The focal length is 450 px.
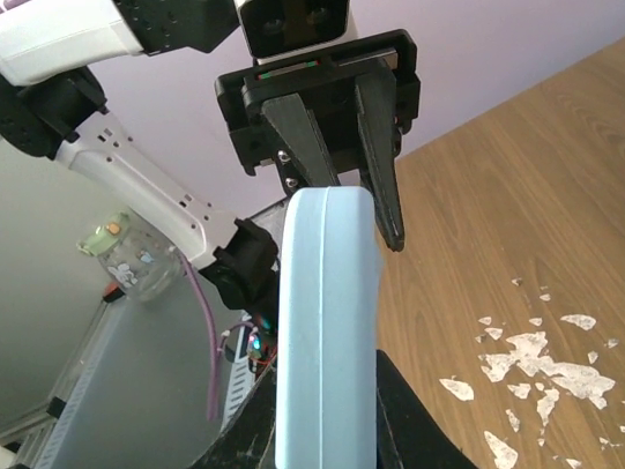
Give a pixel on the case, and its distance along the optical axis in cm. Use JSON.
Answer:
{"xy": [326, 335], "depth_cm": 5.8}

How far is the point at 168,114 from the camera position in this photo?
782 mm

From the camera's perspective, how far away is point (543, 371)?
0.37 meters

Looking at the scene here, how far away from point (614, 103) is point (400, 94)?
45.8 centimetres

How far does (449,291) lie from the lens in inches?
19.11

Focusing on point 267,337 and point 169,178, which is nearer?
point 169,178

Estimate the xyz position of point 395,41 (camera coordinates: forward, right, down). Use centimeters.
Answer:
(22.0, 4.1, -9.6)

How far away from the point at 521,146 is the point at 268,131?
0.48 metres

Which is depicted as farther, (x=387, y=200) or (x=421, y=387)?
(x=421, y=387)

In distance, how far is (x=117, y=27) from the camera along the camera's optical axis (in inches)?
12.25

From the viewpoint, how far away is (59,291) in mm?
1037

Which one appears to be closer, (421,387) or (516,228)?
(421,387)

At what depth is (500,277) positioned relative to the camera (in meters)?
0.46

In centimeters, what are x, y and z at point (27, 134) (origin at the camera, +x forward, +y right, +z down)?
(43.0, -26.9, -9.4)

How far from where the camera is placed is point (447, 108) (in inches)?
29.52

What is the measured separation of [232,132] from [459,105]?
0.62 metres

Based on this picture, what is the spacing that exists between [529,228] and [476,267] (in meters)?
0.07

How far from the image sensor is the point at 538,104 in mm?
631
